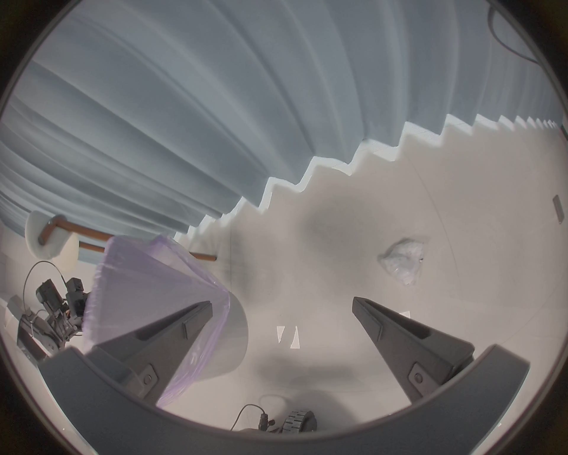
The distance from the camera to pixel <380, 134> comes out to 409 mm.
The distance from the camera to pixel <146, 198> is 537 mm.
The distance between the lens and pixel <265, 302> is 524 mm.
The distance separating pixel <228, 111> and pixel <384, 184> is roughly 507 mm.
Of pixel <278, 115> and pixel <228, 111>, the camera is farther from pixel <278, 115>.
The estimated depth of pixel <384, 184> from the camera is 439 mm.
Pixel <242, 298> appears at a camera distance of 577 mm.
